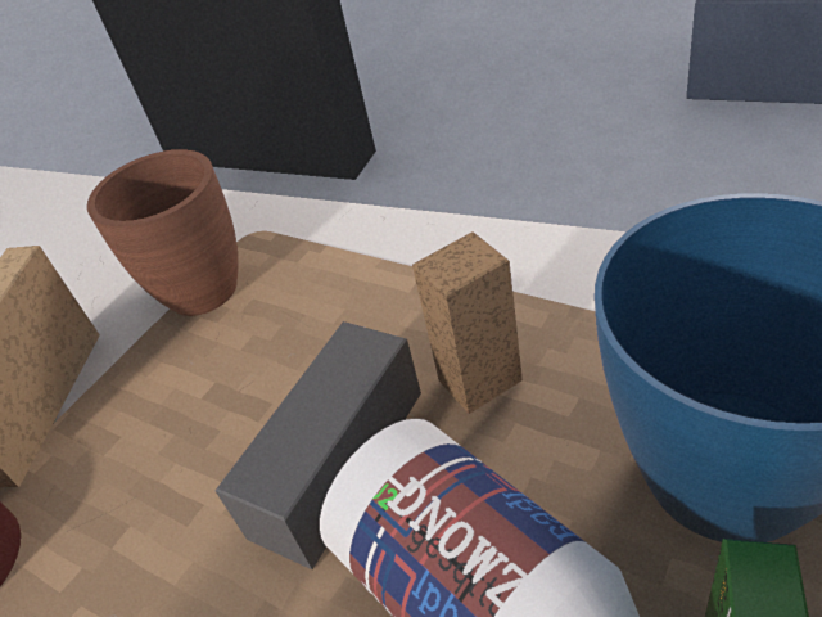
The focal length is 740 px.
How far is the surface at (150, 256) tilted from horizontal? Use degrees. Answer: 87
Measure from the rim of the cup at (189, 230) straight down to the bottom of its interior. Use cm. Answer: 5.6
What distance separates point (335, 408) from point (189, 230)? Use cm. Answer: 11.6
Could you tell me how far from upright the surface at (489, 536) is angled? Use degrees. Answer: 86
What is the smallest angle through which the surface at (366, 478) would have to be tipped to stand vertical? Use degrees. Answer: 71
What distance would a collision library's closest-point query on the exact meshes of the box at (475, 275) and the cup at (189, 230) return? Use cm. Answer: 11.4
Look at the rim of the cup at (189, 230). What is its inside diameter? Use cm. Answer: 5.0
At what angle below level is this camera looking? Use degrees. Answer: 43
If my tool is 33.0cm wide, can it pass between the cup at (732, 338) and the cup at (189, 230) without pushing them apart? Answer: no
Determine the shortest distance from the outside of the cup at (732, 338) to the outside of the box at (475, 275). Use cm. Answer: 3.9
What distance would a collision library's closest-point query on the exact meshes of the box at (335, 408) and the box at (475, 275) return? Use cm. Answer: 0.9
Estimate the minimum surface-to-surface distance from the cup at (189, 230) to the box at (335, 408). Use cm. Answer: 8.3
